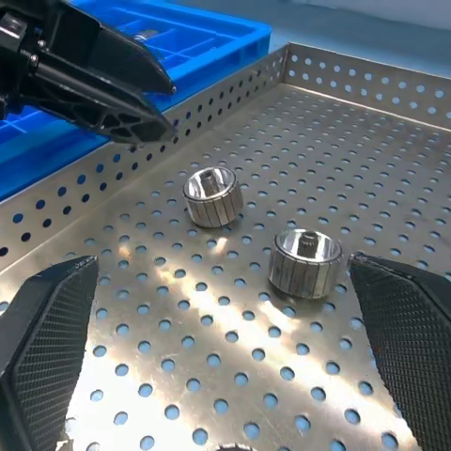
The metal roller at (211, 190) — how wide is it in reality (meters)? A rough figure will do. About 0.04 meters
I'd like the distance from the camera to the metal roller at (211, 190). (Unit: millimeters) About 256 millimeters
